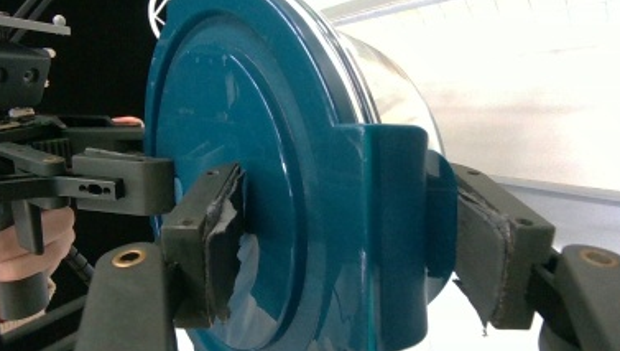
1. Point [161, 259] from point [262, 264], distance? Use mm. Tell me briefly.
From point [161, 259] to point [262, 264] it is 34 millimeters.
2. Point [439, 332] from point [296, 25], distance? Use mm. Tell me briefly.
From point [439, 332] to point [296, 25] it is 265 millimeters.
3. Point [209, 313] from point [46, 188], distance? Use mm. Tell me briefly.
From point [209, 313] to point [46, 188] it is 108 millimeters.
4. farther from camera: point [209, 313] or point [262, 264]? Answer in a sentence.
Between point [209, 313] and point [262, 264], the one lying at greater depth is point [262, 264].
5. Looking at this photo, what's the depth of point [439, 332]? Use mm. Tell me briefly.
Measured from the camera, point [439, 332] is 271 millimeters away.
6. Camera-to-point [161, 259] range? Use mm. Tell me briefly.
Point [161, 259] lies at roughly 67 millimeters from the camera.
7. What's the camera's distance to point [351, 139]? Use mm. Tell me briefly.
The scene depth at point [351, 139] is 68 millimeters.
